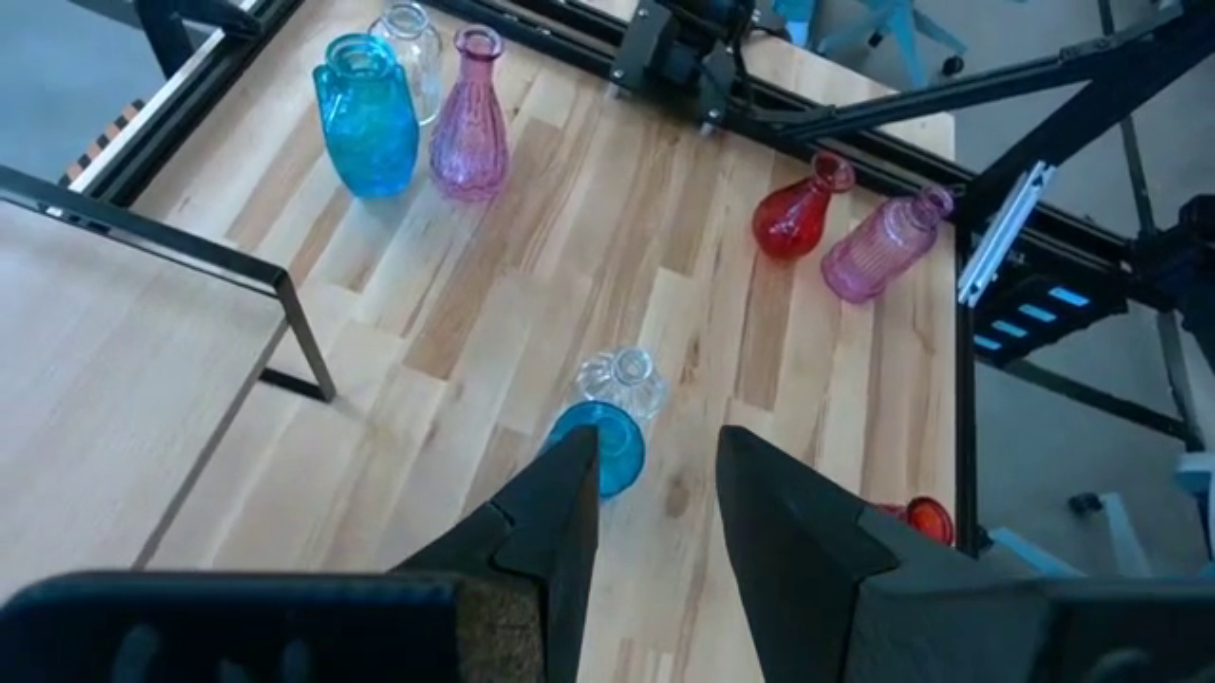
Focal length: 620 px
the pink vase at x=870, y=257 end-to-end length	12.9 cm
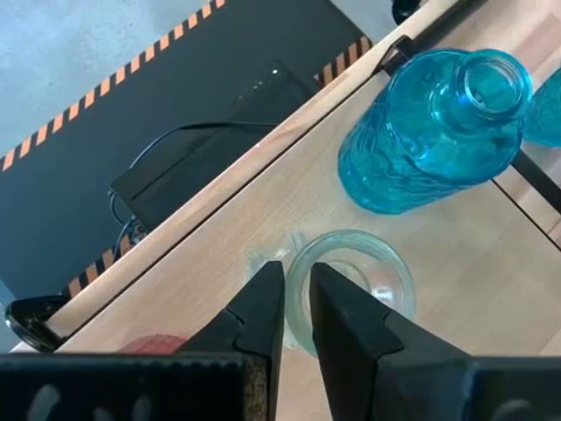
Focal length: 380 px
the blue vase at x=431, y=142 end-to-end length	10.3 cm
